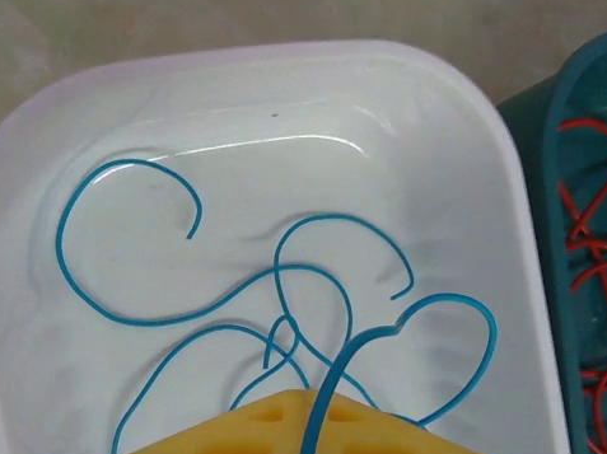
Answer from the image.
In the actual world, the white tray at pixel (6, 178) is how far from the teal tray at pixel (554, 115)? 16.4 cm
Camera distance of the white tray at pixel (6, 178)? 12.1 cm
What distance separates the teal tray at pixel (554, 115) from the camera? 16.6 cm
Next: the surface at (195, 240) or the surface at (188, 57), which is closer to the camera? the surface at (188, 57)
